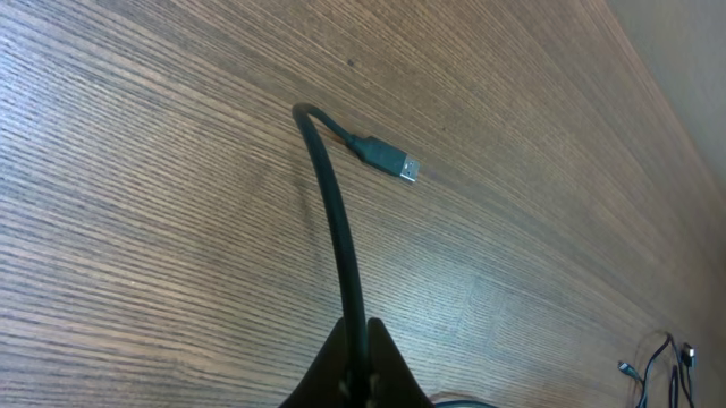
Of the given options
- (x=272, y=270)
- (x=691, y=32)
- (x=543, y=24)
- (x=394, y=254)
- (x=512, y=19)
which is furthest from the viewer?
(x=691, y=32)

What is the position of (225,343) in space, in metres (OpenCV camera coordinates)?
(-0.064, 0.064, 0.168)

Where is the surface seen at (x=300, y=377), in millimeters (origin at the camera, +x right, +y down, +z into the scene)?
(-33, 89, 189)

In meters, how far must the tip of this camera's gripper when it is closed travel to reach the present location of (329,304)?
0.105

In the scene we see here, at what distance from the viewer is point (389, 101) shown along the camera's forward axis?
0.211 metres

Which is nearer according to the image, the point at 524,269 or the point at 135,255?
the point at 135,255

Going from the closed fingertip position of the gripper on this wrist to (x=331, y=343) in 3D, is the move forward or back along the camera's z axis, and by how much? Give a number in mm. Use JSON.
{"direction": "back", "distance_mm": 20}

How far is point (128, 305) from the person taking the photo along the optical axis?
0.483ft

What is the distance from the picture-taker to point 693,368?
0.509 meters

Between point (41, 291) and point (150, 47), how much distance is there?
10.1cm

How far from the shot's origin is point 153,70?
148 mm

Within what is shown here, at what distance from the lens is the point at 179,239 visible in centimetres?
15.6

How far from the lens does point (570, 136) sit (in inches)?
12.34

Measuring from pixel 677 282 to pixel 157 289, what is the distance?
58.0 cm

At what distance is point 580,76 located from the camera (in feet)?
1.041

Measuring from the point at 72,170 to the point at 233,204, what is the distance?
0.197 feet

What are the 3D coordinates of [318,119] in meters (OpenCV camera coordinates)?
(-0.023, -0.044, 0.188)

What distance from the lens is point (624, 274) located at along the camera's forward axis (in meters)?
0.382

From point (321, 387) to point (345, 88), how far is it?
16.4 cm

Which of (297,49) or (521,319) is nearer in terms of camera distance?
(297,49)

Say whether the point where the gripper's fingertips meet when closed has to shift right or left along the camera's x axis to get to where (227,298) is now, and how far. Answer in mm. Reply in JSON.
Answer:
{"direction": "left", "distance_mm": 61}

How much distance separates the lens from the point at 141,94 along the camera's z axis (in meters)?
0.146

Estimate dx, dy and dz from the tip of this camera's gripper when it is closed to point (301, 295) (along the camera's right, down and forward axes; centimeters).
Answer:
(-3.1, 1.2, 9.2)

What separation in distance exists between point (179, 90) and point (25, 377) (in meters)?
0.121

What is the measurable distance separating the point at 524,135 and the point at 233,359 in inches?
9.72

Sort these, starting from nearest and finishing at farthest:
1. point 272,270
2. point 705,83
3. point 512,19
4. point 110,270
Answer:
point 110,270 < point 272,270 < point 512,19 < point 705,83

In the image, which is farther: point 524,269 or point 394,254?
point 524,269
